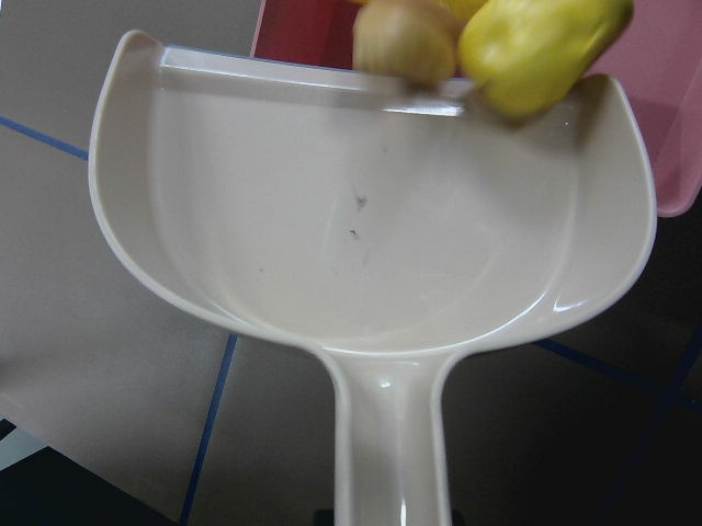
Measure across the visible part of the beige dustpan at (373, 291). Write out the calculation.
True size ≈ 16.7 cm
Edges: (125, 267), (597, 313)
Size in the image = √((597 - 125)² + (313 - 267)²) = 474 px
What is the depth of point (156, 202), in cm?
23.0
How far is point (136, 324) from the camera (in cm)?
59.7
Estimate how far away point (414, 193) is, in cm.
24.8
